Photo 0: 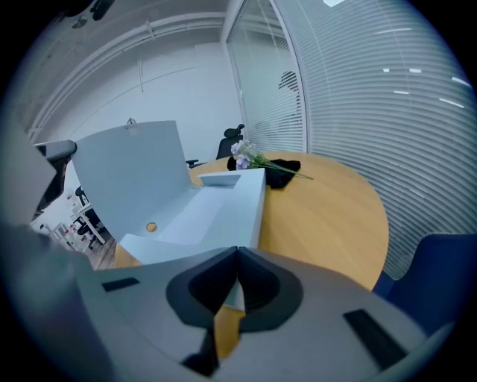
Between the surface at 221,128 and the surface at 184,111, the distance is 610 mm.
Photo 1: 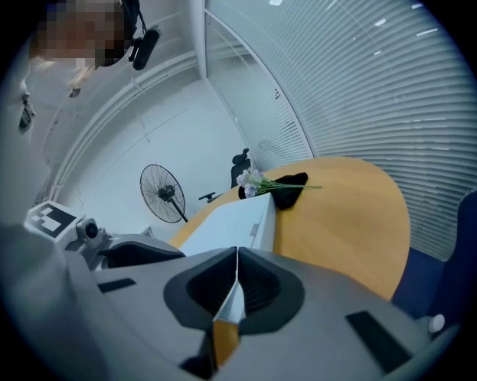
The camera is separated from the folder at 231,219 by 311 mm.
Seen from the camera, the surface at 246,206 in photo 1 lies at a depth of 335 mm.
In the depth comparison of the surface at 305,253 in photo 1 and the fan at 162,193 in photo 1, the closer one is the surface at 305,253 in photo 1.
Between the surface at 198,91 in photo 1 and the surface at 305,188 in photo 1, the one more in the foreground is the surface at 305,188 in photo 1.
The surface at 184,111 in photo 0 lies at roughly 1314 mm from the camera.
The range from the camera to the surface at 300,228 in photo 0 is 185 mm.
